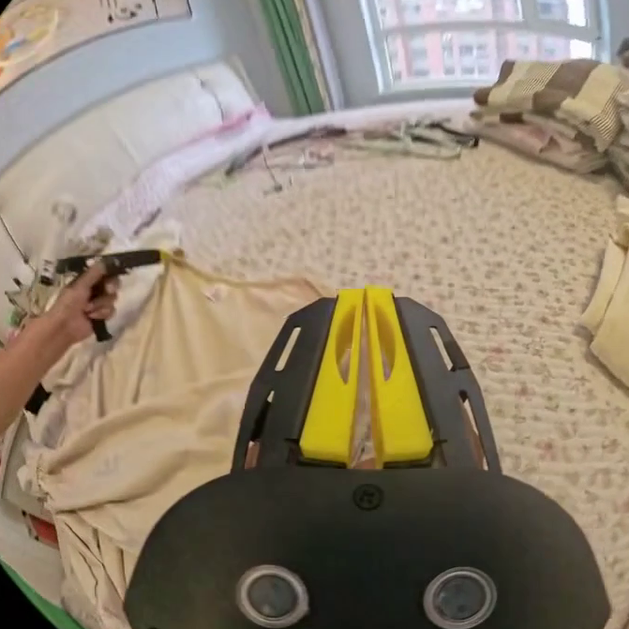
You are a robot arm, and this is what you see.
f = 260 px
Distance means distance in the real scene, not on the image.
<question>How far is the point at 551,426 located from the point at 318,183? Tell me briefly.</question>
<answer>About 26.0 in apart.</answer>
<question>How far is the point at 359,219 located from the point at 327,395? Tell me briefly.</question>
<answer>About 16.1 in apart.</answer>
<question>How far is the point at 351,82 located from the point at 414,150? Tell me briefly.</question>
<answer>About 75.0 in apart.</answer>
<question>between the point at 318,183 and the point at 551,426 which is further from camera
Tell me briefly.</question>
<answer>The point at 318,183 sits farther back.</answer>
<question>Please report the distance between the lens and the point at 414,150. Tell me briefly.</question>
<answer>About 22.0 in from the camera.</answer>
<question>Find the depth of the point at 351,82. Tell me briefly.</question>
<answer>Roughly 66.5 in from the viewpoint.</answer>
